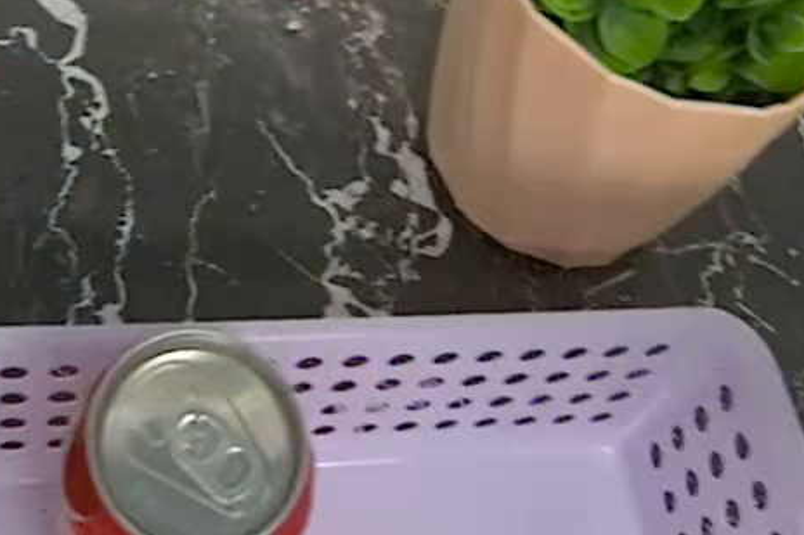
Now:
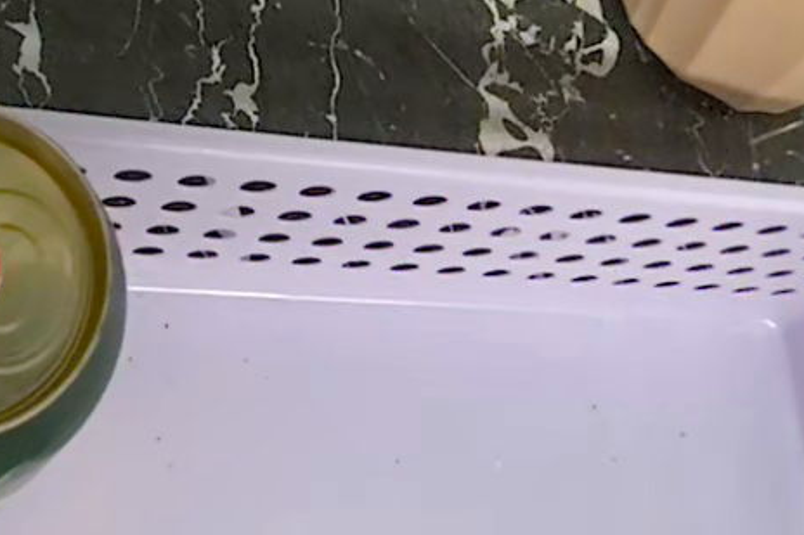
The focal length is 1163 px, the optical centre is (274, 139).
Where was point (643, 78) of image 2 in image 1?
[479, 253]
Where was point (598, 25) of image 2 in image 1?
[431, 213]
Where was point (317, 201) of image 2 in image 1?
hidden
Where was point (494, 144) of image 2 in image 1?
[337, 325]
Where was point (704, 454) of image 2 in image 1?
out of view
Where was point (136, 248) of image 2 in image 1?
out of view
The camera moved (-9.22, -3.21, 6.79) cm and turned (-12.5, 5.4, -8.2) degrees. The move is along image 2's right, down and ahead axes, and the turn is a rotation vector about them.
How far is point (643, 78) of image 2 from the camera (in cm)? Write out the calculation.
Same point in image 1: (479, 253)
Lens distortion: small
Without the rotation = (479, 253) rotated by (12.5, -5.4, 8.2) degrees = (367, 19)
Parallax in x = 367 − 643 = -276 px
Pixels from centre = 367 − 274 = 93 px
Depth = (focal length × move right − pixels from centre × move ahead) / parallax = (1163 × (-9.22) − 93 × 6.79) / (-276) = (-10722.86 − 631.47) / (-276) = -11354.33 / (-276) = 41.1 cm
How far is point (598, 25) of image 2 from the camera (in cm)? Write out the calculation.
Same point in image 1: (431, 213)
Lens distortion: small
Without the rotation = (431, 213) rotated by (12.5, -5.4, 8.2) degrees = (327, -27)
Parallax in x = 327 − 598 = -271 px
Pixels from centre = 327 − 274 = 53 px
Depth = (focal length × move right − pixels from centre × move ahead) / parallax = (1163 × (-9.22) − 53 × 6.79) / (-271) = (-10722.86 − 359.87) / (-271) = -11082.73 / (-271) = 40.9 cm
